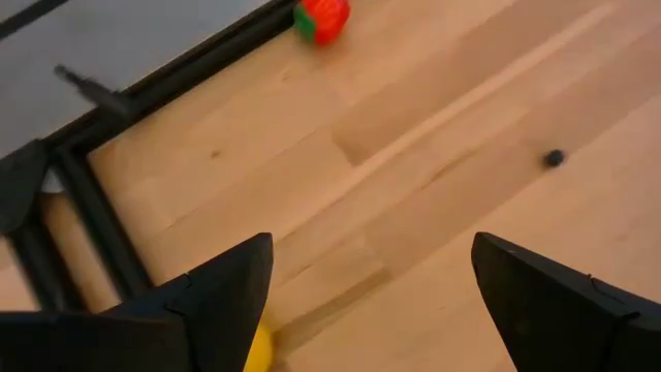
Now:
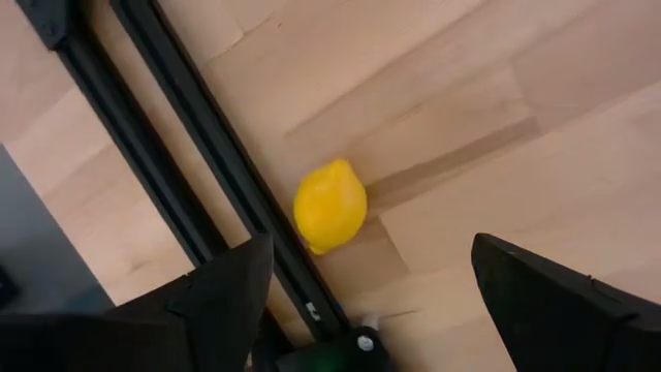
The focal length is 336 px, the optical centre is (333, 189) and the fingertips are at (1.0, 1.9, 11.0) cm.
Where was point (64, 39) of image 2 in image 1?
[17, 229]
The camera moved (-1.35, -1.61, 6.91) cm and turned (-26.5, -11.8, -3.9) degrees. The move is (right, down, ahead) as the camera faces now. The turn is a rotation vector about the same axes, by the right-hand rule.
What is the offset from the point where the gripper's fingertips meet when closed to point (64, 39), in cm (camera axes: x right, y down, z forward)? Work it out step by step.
In image 1: (17, 229)
Lens distortion: small
Corrected for the turn = (17, 229) rotated by (26.5, 11.8, 3.9) degrees = (116, 56)
Parallax in x = 116 - 64 = 52 px
Pixels from centre = 116 - 333 = -217 px
Depth = (focal length * move right - pixels from centre * move ahead) / parallax = (336 * (-1.35) - (-217) * 6.91) / 52 = (-453.6 - (-1499.47)) / 52 = 1045.87 / 52 = 20.1 cm
Right of the camera ≈ -16.3 cm
Down from the camera ≈ -9.1 cm
From the fingertips = (right, down, depth) - fingertips = (-16.3, -9.1, 20.1) - (1.0, 1.9, 11.0) = (-17.3, -11.0, 9.1) cm
Between the fingers? no
